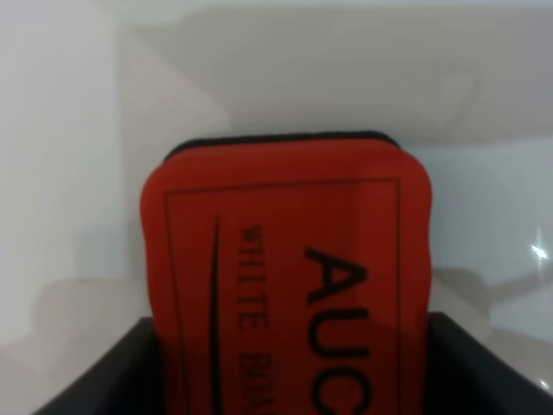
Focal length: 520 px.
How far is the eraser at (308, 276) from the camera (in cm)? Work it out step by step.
Physical size ≈ 5.0 cm
Endpoints: (148, 276), (429, 276)
Apparent size = 429 - 148 = 281 px
Depth = focal length · physical size / apparent size = 520 · 5.0 / 281 = 9.3 cm
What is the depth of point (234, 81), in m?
0.119
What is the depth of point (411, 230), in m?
0.092
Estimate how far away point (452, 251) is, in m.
0.133
